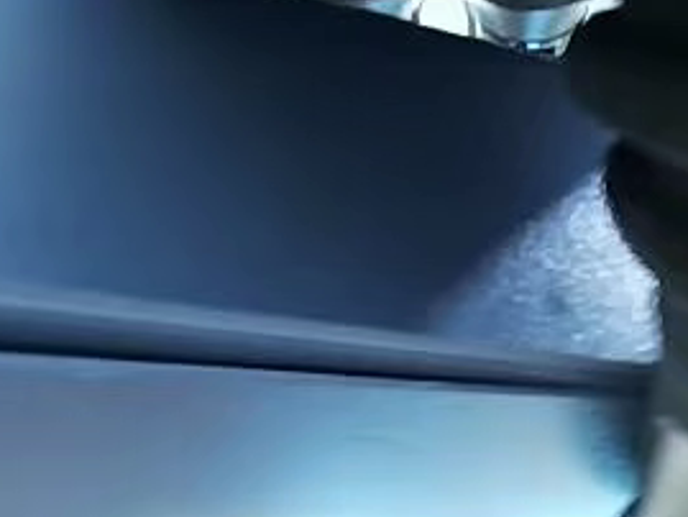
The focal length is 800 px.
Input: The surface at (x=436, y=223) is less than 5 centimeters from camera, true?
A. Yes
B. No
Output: B
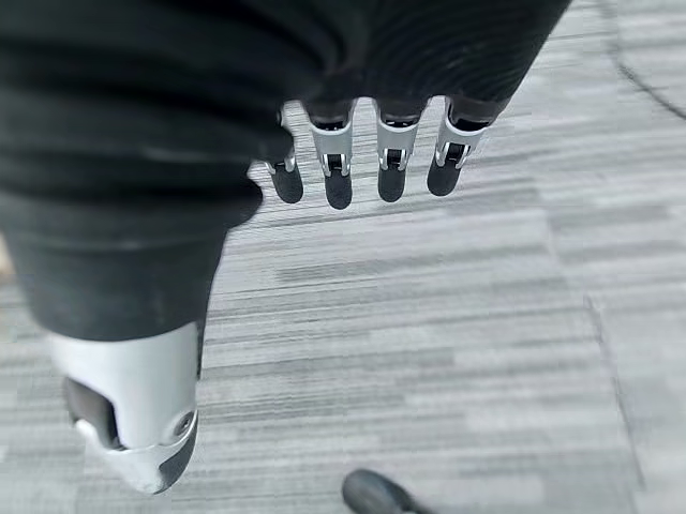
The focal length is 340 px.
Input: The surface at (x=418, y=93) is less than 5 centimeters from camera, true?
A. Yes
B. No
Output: B
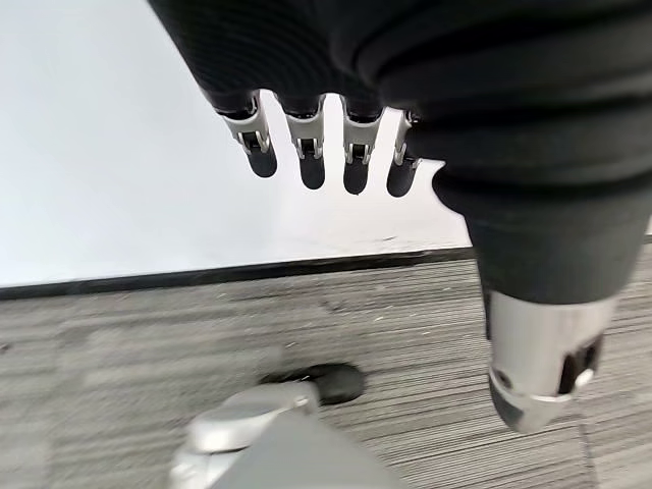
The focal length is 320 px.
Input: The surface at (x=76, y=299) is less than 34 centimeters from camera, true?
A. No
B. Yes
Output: A
